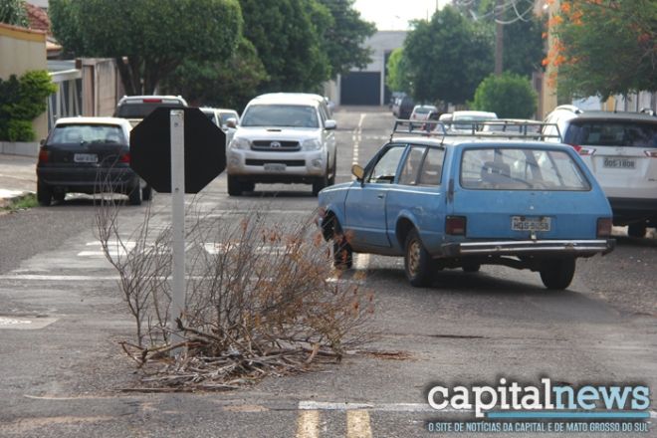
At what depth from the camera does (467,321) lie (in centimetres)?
1220

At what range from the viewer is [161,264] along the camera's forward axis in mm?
10039

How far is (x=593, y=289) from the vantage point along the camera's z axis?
1470cm

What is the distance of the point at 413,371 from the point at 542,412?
1479mm

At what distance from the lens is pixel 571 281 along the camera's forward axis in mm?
14883

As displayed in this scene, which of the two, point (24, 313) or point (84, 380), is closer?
point (84, 380)

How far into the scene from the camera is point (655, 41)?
2031 cm

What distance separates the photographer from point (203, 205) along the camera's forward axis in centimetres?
2522

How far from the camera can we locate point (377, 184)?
15.2m

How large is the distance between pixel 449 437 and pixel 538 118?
212 feet

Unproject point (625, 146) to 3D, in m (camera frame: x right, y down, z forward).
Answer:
(4.07, -0.99, 19.06)

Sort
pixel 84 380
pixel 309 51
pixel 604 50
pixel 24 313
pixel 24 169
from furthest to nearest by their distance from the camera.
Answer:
pixel 309 51 > pixel 24 169 > pixel 604 50 > pixel 24 313 > pixel 84 380

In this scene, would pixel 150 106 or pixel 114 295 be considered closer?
pixel 114 295

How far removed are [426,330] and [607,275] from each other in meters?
5.03

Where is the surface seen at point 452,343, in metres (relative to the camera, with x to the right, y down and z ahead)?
(0.97, 0.98, 10.88)

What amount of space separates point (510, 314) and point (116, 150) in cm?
1250

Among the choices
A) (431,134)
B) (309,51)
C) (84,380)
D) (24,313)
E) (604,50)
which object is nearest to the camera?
(84,380)

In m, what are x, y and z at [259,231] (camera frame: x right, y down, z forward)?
(-0.52, 0.09, 10.40)

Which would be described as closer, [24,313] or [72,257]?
[24,313]

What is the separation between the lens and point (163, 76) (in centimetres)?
4909

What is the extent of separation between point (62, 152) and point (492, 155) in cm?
1169

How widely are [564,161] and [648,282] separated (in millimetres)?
2084

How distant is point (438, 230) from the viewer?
1362cm
